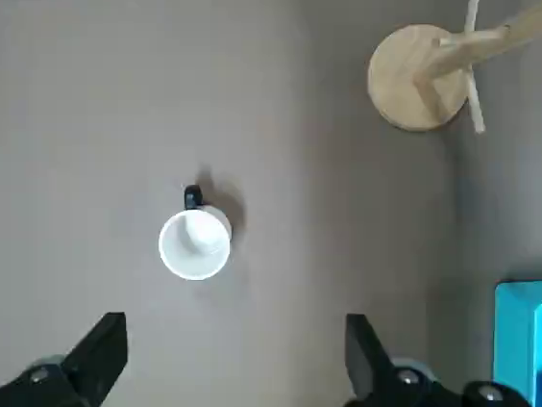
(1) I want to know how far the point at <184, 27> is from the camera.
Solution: It's about 539 mm away.
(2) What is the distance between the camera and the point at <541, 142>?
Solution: It's roughly 576 mm from the lens.
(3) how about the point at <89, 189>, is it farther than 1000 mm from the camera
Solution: No
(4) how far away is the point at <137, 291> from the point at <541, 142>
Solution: Around 667 mm.
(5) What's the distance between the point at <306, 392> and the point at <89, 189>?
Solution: ~478 mm
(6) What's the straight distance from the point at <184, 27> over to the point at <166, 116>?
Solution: About 133 mm, straight-line.
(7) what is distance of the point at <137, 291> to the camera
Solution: About 590 mm.
